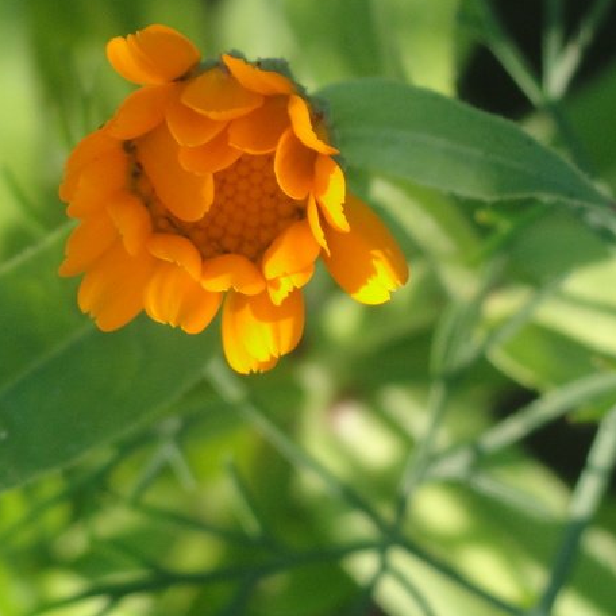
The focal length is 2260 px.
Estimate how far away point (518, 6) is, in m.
0.389
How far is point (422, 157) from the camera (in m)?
0.216
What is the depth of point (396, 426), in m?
0.343
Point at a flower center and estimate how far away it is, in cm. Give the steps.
Position in the image: (233, 211)
Opposite edges: (156, 223), (304, 204)
Span in the image = √((304 - 156)² + (223 - 204)²) = 149 px
Physical span ≈ 1.5 cm
Distance = focal length × physical span / span in the image = 2260 × 1.5 / 149 = 22.8 cm
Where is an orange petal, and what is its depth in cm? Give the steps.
Position in the image: (366, 255)
Opposite edges: (354, 195), (376, 303)
Span in the image = √((376 - 354)² + (303 - 195)²) = 110 px
Physical span ≈ 1.0 cm
Distance = focal length × physical span / span in the image = 2260 × 1.0 / 110 = 20.5 cm
